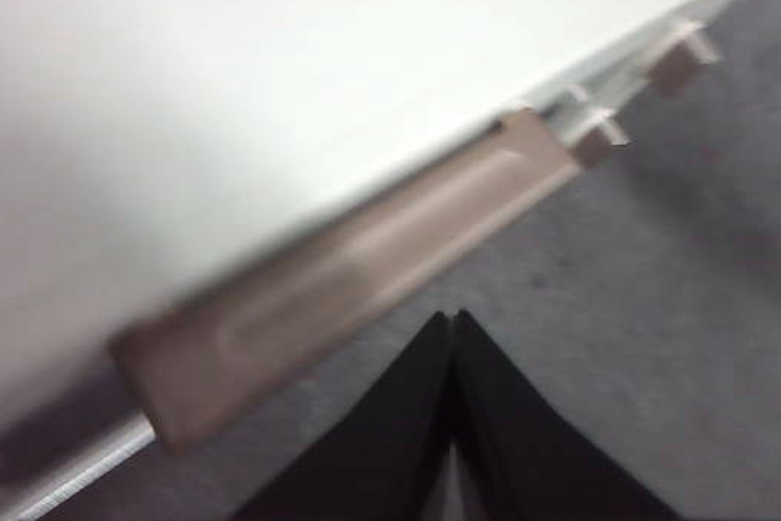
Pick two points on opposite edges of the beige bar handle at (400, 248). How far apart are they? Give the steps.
Real size ≈ 13.2 cm
Opposite edges: (140, 397), (569, 153)
Size in pixels = √((569 - 140)² + (397 - 153)²) = 494 px
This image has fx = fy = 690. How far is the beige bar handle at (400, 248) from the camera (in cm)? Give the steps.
Depth = focal length × real size / size in pixels = 690 × 13.2 / 494 = 18.4 cm
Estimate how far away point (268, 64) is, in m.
0.179
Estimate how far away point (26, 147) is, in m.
0.150
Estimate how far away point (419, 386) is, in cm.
9.3
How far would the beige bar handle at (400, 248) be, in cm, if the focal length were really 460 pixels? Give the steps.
Depth = focal length × real size / size in pixels = 460 × 13.2 / 494 = 12.3 cm
